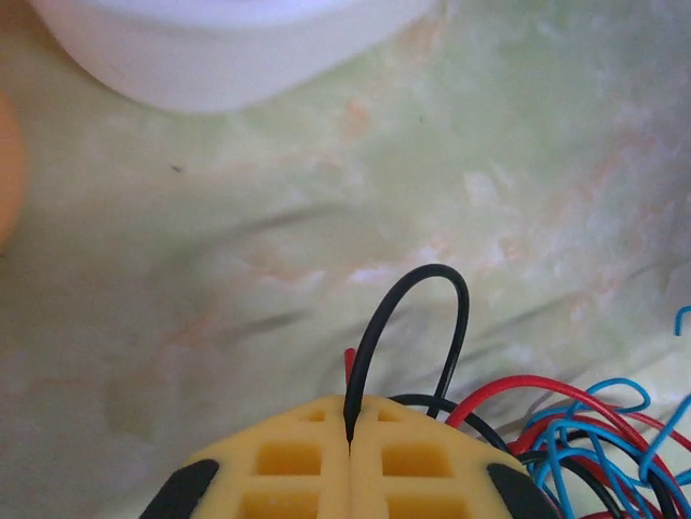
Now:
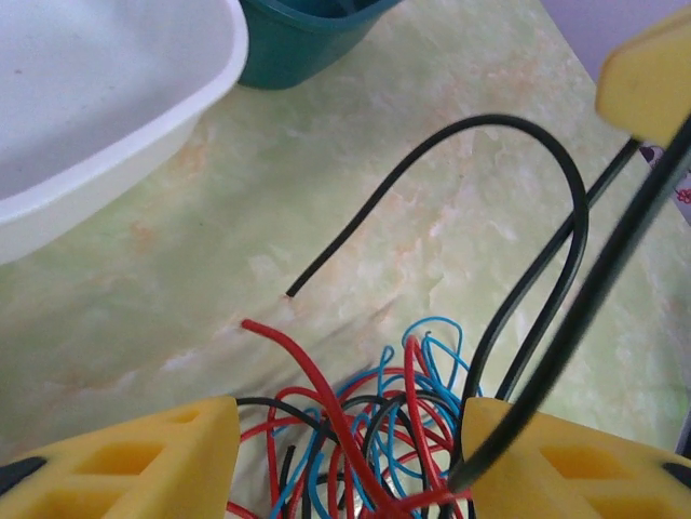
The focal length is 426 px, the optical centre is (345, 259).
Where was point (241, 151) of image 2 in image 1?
[480, 40]
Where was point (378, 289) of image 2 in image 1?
[608, 251]
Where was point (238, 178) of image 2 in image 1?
[471, 73]
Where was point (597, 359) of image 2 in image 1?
out of view
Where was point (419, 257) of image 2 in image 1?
[667, 226]
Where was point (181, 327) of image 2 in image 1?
[379, 234]
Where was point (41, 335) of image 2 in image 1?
[237, 203]
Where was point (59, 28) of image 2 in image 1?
out of view
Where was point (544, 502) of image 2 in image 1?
on the gripper
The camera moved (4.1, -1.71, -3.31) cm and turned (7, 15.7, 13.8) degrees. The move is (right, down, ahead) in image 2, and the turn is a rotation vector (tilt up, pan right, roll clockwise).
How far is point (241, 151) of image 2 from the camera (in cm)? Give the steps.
Same point in image 1: (480, 40)
Lens distortion: small
With the camera's turn undone = (480, 40) rotated by (-7, -15.7, -13.8) degrees = (311, 97)
Parallax in x = 311 − 241 = 70 px
Pixels from centre = 311 − 345 = -34 px
Depth = (focal length × move right − pixels from centre × move ahead) ÷ parallax = (426 × 4.1 − (-34) × (-3.31)) ÷ 70 = (1746.6 − 112.54) ÷ 70 = 1634.06 ÷ 70 = 23.3 cm
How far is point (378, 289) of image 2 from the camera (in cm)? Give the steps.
Same point in image 1: (608, 251)
Lens distortion: small
With the camera's turn undone = (608, 251) rotated by (-7, -15.7, -13.8) degrees = (465, 259)
Parallax in x = 465 − 378 = 87 px
Pixels from centre = 465 − 345 = 120 px
Depth = (focal length × move right − pixels from centre × move ahead) ÷ parallax = (426 × 4.1 − 120 × (-3.31)) ÷ 87 = (1746.6 − (-397.2)) ÷ 87 = 2143.8 ÷ 87 = 24.6 cm
